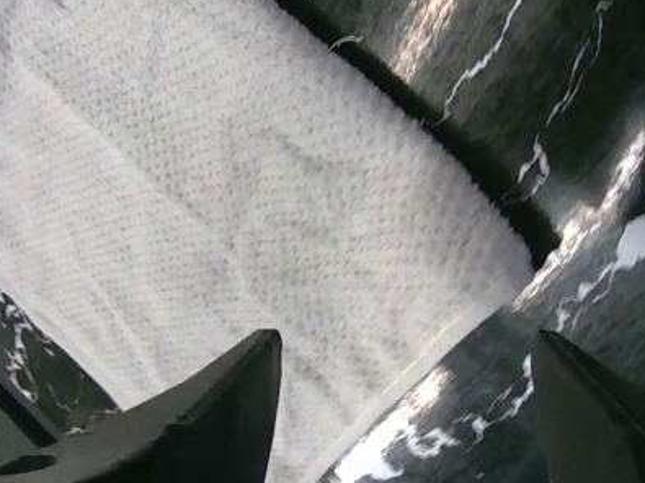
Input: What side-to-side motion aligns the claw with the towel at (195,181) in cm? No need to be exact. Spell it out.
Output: Left eight centimetres
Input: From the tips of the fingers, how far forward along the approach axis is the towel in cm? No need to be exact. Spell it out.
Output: Ten centimetres
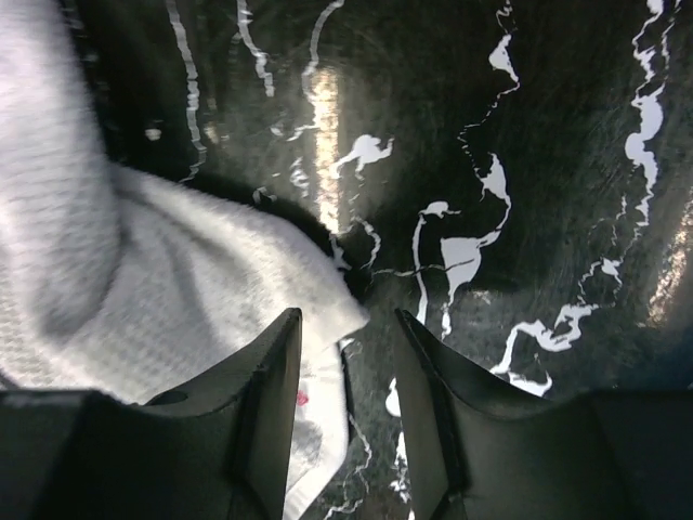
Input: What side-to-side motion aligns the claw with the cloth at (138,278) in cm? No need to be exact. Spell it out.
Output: Left seven centimetres
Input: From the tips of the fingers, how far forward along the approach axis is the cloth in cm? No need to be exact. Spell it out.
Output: One centimetre
